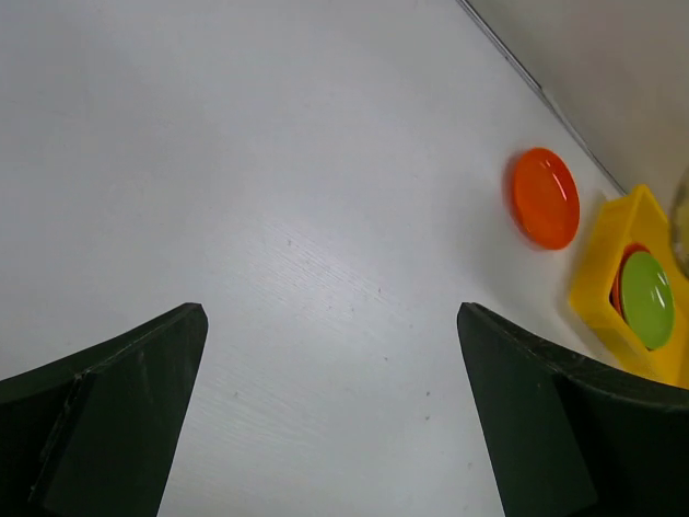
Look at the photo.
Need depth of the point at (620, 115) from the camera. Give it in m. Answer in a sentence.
The camera is 0.665 m from the point at (620, 115).
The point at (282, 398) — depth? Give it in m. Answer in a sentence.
Its depth is about 0.392 m.
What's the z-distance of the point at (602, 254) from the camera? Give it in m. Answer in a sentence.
I'd say 0.632 m.
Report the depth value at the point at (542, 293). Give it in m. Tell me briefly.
Roughly 0.603 m.
